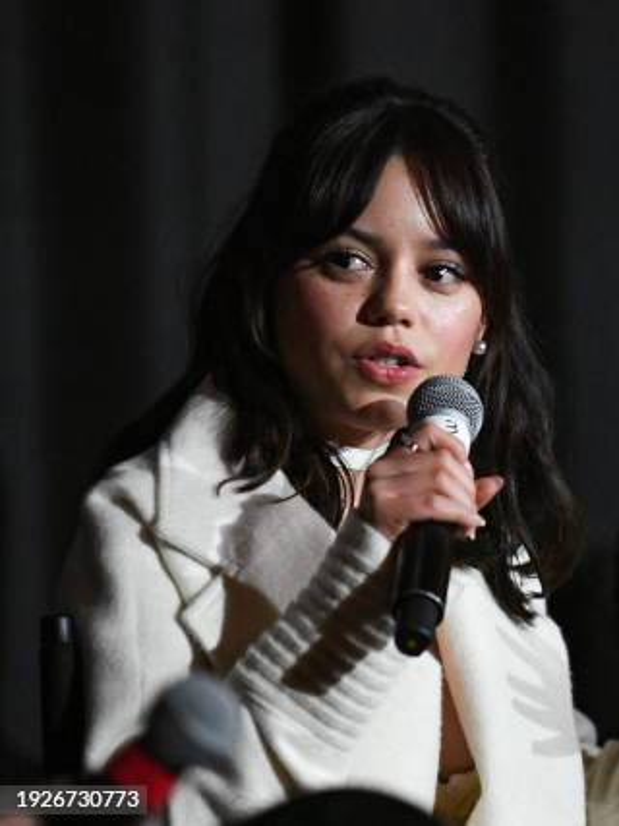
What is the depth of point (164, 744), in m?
3.10
